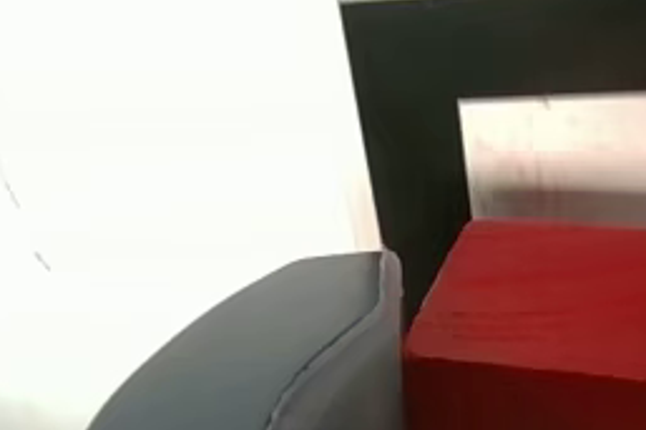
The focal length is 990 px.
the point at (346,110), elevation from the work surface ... 0 cm
